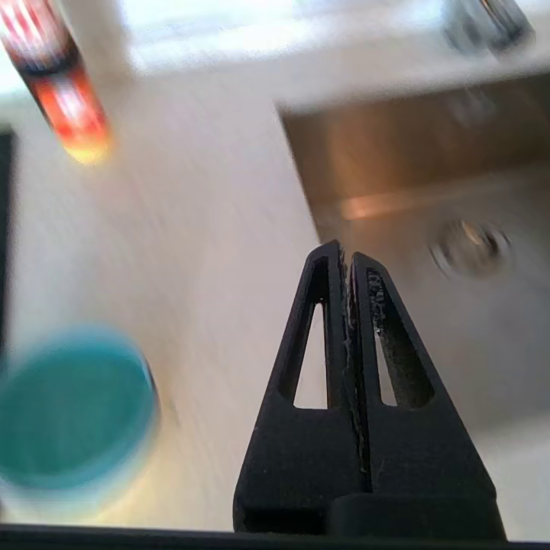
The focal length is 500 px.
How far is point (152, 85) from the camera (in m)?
0.582
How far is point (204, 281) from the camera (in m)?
0.451
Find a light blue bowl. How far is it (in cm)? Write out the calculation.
Pixel: (63, 407)
Edges: (39, 347), (93, 497)
Apparent size = √((93 − 39)² + (497 − 347)²) = 159 px
Physical size ≈ 11.0 cm
Distance from the camera = focal length × physical size / apparent size = 500 × 11.0 / 159 = 34.6 cm
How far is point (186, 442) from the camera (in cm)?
38.0
